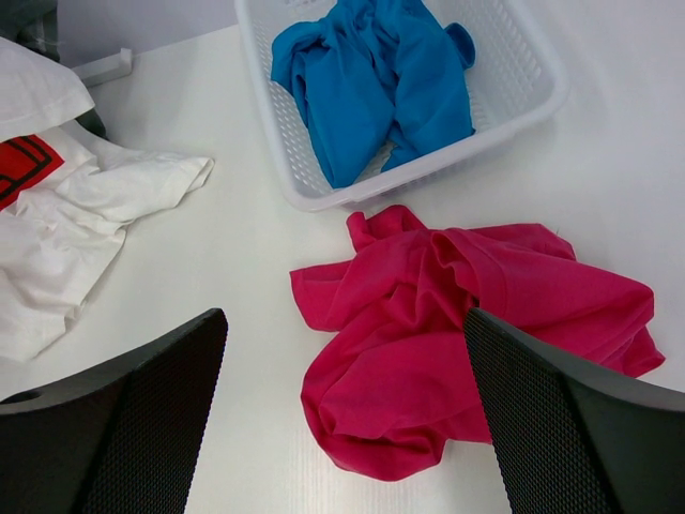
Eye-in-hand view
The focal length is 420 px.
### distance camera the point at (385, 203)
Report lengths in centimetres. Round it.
46 centimetres

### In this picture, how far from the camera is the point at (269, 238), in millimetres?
498 millimetres

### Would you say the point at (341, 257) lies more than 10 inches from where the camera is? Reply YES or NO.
YES

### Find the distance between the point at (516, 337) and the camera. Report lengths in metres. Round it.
0.11 metres

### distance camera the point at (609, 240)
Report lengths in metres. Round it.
0.39 metres

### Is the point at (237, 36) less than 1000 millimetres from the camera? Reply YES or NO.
YES

